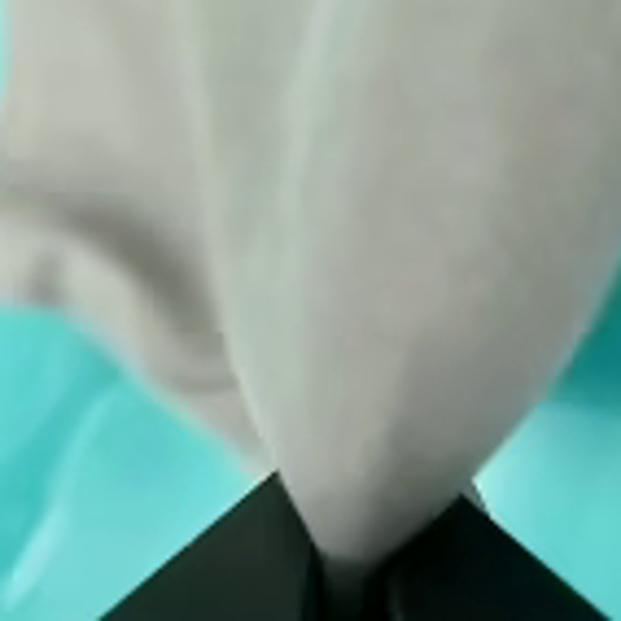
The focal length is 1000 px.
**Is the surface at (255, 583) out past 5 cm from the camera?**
Yes

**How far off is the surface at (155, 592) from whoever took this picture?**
11.0 cm

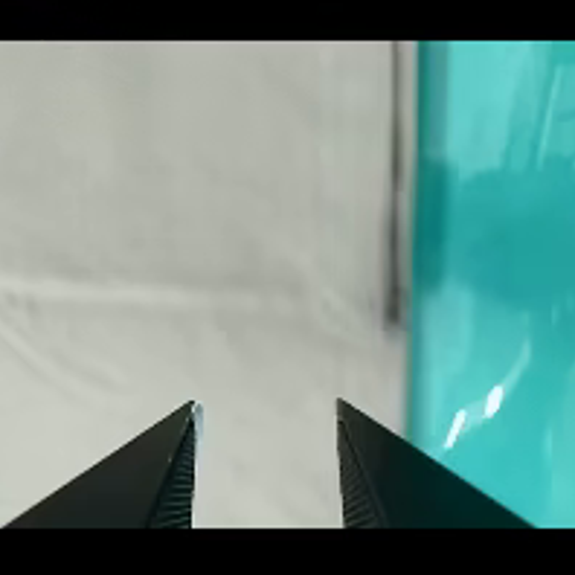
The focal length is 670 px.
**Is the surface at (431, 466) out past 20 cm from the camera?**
No

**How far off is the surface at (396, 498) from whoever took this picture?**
12.6 cm

